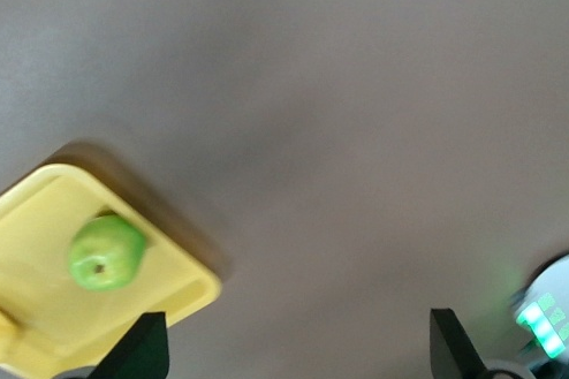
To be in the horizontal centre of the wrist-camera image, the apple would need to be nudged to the right.
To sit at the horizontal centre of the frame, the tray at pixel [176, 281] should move right.
